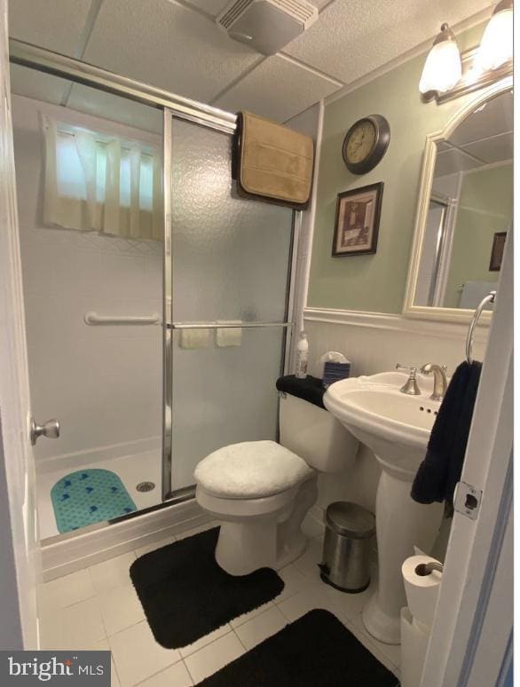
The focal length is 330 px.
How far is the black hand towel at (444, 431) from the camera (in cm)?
84.4
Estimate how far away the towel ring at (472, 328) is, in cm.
76.7
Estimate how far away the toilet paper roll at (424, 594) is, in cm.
84.5
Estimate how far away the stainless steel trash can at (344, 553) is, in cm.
137.5
